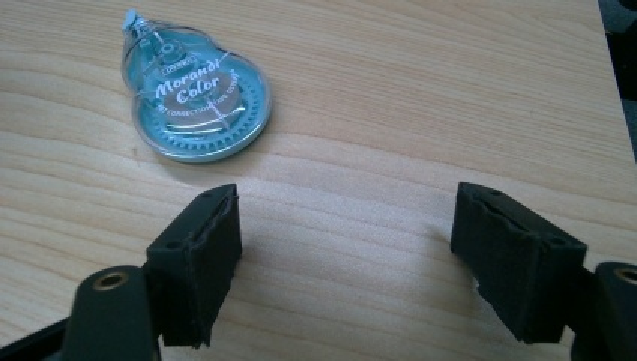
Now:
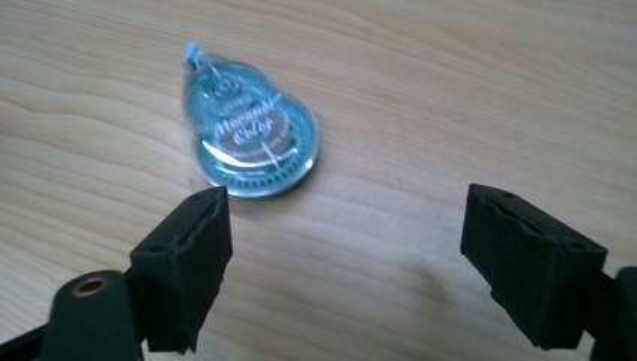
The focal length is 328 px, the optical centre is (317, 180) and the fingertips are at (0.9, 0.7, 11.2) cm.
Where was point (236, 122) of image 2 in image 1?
[179, 82]
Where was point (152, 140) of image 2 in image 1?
[90, 113]
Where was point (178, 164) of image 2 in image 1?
[119, 135]
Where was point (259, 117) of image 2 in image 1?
[204, 76]
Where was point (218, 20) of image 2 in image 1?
out of view
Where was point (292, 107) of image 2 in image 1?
[241, 68]
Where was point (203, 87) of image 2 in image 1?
[144, 53]
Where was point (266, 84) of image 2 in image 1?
[213, 46]
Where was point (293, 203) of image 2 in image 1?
[246, 165]
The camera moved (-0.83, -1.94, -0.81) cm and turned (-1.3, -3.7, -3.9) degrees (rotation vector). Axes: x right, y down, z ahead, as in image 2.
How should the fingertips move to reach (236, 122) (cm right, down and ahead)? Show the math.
In image 1: (179, 82)
Lens distortion: small
Without the rotation = (179, 82) rotated by (1.3, 3.7, 3.9) degrees = (209, 68)
Parallax in y = 68 - 122 = -54 px
Pixels from centre = 68 - 180 = -112 px
Depth = (focal length * move down - pixels from centre * move ahead) / parallax = (328 * (-1.94) - (-112) * (-0.81)) / (-54) = (-636.32 - 90.72) / (-54) = -727.04 / (-54) = 13.5 cm
Right of the camera = (x - centre x) * depth / focal length = (236 - 317) * 13.5 / 328 = -3.3 cm
Down from the camera = (y - centre y) * depth / focal length = (122 - 180) * 13.5 / 328 = -2.4 cm
Offset = (right, down, depth) - fingertips = (-3.3, -2.4, 13.5) - (0.9, 0.7, 11.2) = (-4.2, -3.1, 2.3) cm
If I closed now, would that point be between the fingertips? no
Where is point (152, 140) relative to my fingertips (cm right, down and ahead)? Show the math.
In image 1: (90, 113)
Lens distortion: small
Without the rotation = (90, 113) rotated by (1.3, 3.7, 3.9) degrees = (124, 94)
Parallax in y = 94 - 140 = -46 px
Pixels from centre = 94 - 180 = -86 px
Depth = (focal length * move down - pixels from centre * move ahead) / parallax = (328 * (-1.94) - (-86) * (-0.81)) / (-46) = (-636.32 - 69.66) / (-46) = -705.98 / (-46) = 15.3 cm
Right of the camera = (x - centre x) * depth / focal length = (152 - 317) * 15.3 / 328 = -7.7 cm
Down from the camera = (y - centre y) * depth / focal length = (140 - 180) * 15.3 / 328 = -1.9 cm
Offset = (right, down, depth) - fingertips = (-7.7, -1.9, 15.3) - (0.9, 0.7, 11.2) = (-8.6, -2.6, 4.1) cm
If I closed now, would that point be between the fingertips? no
